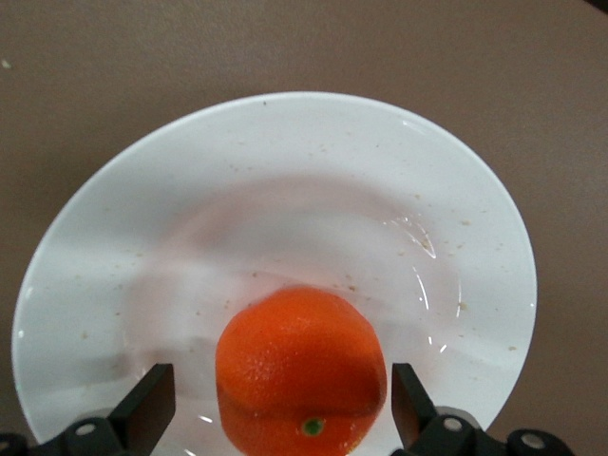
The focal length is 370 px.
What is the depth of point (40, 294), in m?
0.134
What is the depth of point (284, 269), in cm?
17.4
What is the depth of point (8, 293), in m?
0.157
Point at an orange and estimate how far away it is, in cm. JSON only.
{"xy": [301, 366], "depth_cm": 13.4}
